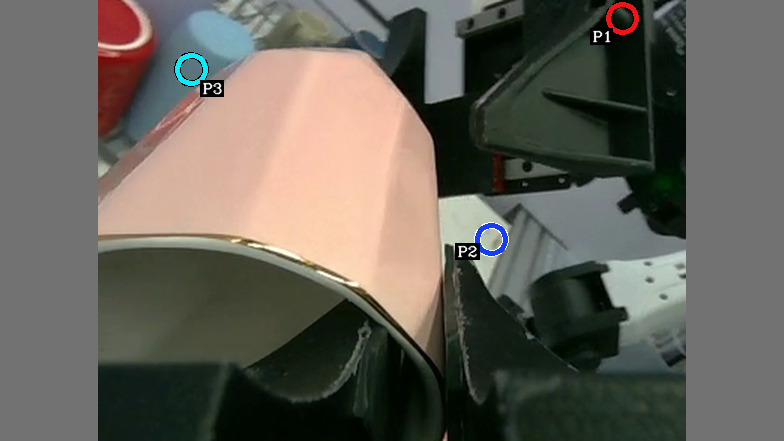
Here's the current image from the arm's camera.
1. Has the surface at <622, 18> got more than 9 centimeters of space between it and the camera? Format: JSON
{"value": true}
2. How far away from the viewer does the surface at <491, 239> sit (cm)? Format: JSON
{"value_cm": 75.1}
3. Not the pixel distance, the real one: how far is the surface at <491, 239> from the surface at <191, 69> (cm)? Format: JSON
{"value_cm": 44.3}
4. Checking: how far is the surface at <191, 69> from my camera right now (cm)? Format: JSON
{"value_cm": 42.6}
